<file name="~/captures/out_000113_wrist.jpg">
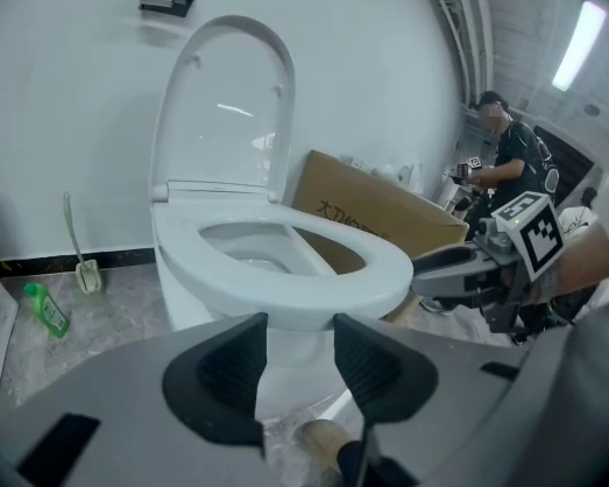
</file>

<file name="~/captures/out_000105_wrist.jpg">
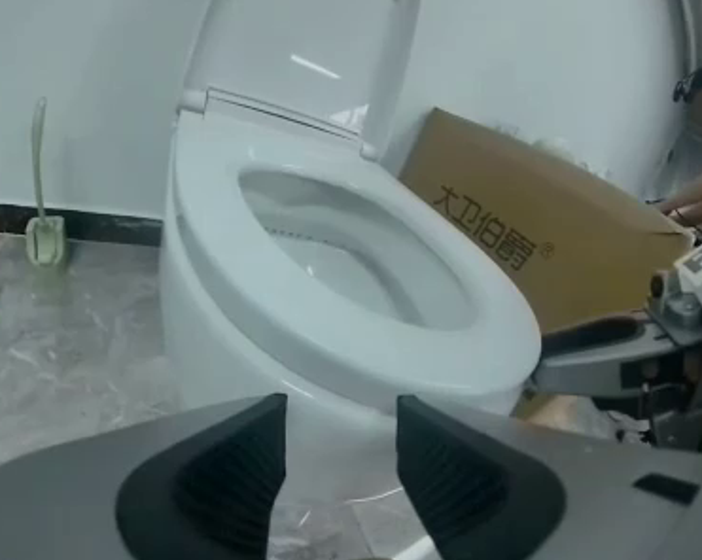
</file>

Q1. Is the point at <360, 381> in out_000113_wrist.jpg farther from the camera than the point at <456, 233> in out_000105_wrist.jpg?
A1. No.

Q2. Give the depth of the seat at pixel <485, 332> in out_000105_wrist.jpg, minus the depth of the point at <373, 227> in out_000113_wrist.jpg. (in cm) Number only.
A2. -50.9

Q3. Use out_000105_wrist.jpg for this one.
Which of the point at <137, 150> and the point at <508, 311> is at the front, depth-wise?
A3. point at <508, 311>

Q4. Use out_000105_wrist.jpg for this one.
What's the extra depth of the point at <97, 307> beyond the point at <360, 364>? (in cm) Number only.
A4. 40.1

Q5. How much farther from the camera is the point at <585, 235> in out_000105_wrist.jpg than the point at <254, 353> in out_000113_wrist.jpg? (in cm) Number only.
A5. 40.1

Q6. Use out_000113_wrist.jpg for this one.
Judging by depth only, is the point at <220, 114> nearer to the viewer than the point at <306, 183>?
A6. Yes.

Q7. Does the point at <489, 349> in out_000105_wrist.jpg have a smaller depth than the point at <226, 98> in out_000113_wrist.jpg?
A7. Yes.

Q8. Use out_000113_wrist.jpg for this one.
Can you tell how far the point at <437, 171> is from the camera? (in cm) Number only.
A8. 278.5

